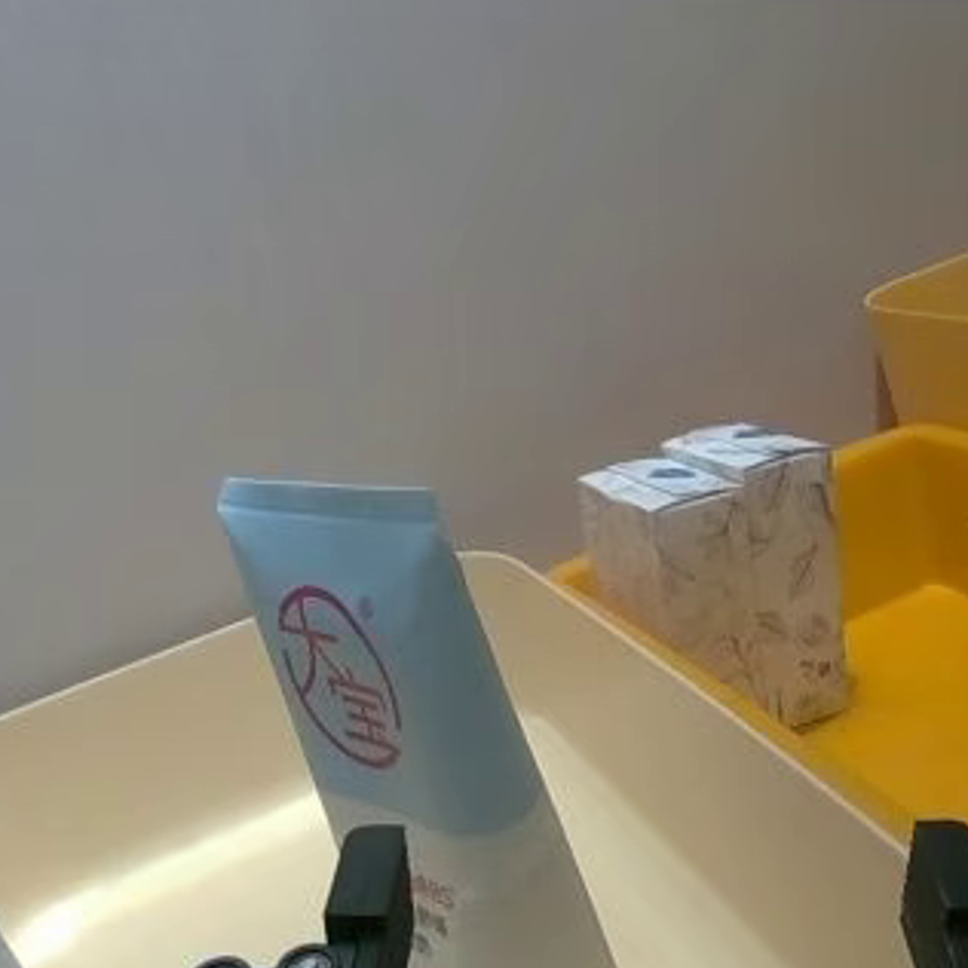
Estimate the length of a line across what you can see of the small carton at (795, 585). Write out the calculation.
True size ~ 10.6 cm
Endpoints: (739, 428), (840, 710)
Size in the image = sqrt((840 - 739)**2 + (710 - 428)**2) = 300 px
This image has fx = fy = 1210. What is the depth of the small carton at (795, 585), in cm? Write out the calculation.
Depth = focal length * true size / size in the image = 1210 * 10.6 / 300 = 42.8 cm
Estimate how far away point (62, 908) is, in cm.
44.1
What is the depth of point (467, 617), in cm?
21.1
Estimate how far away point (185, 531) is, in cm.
44.7
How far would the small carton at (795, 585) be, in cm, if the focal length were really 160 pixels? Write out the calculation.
Depth = focal length * true size / size in the image = 160 * 10.6 / 300 = 5.7 cm
